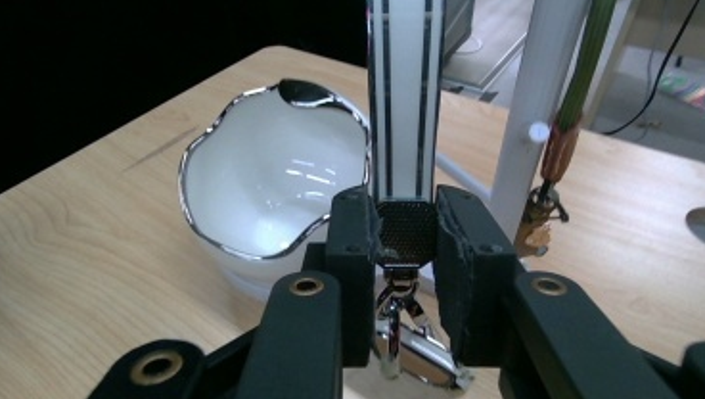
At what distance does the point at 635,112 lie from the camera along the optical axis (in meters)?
1.535

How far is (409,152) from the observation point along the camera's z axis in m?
0.095

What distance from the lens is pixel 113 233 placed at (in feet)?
1.147

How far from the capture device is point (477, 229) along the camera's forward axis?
8.4 cm

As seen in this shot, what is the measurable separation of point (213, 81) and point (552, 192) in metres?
0.438

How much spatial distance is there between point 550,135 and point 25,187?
45.2 centimetres

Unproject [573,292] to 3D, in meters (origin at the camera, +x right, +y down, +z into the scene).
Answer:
(0.037, 0.015, 0.068)

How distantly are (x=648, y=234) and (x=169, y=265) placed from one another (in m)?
0.368

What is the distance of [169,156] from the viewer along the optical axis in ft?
1.383

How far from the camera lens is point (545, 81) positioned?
0.564ft

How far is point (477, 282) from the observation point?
7.6cm

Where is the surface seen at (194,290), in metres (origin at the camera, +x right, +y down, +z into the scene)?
(-0.113, 0.065, 0.303)

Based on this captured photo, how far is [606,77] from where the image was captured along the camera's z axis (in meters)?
1.384

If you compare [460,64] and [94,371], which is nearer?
[94,371]

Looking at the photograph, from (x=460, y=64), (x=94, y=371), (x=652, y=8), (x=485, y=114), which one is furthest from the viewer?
(x=460, y=64)

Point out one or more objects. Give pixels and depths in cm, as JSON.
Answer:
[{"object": "striped upright bar", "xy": [405, 85], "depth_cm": 9.0}]

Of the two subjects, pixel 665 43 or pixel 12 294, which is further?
pixel 665 43

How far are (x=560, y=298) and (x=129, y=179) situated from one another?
0.414 m
